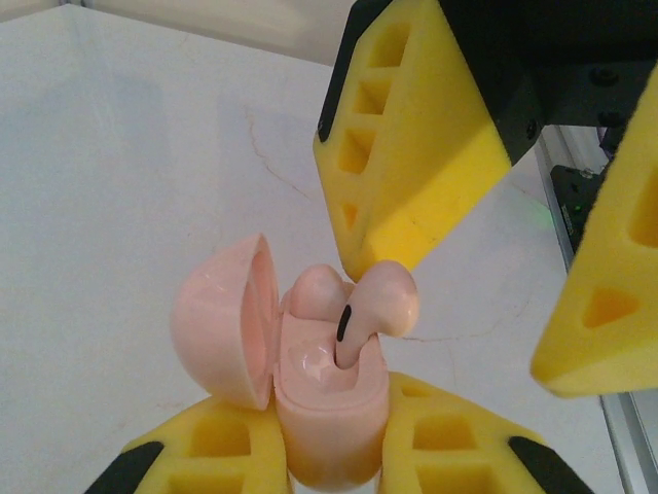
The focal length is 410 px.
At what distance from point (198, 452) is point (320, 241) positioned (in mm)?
247

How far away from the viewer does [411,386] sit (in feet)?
0.255

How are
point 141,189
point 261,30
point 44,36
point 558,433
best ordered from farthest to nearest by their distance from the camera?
point 261,30 > point 44,36 > point 141,189 > point 558,433

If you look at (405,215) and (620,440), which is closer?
(405,215)

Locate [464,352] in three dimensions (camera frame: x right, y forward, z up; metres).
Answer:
(0.085, 0.254, -0.067)

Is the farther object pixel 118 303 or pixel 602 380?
pixel 118 303

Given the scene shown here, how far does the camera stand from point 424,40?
82mm

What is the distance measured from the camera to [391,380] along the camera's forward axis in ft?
0.263

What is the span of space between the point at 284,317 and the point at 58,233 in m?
0.263

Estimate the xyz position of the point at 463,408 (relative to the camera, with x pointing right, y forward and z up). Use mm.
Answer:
(23, 70, -28)

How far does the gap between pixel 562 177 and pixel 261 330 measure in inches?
17.38

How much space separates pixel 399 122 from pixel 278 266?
21.1 cm

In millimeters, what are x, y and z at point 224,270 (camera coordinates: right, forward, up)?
(-19, 74, -4)

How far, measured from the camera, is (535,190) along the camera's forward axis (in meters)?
0.411

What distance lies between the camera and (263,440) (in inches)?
2.46

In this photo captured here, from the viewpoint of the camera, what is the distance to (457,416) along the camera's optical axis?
69 mm

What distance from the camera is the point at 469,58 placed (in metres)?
0.092

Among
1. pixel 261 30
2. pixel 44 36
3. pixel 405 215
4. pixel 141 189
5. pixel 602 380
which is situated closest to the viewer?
pixel 602 380

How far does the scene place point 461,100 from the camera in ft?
0.310

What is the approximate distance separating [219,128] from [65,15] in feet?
1.239

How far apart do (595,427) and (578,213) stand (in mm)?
208

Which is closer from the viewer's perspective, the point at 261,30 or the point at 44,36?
the point at 44,36

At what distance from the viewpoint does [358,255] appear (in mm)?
86
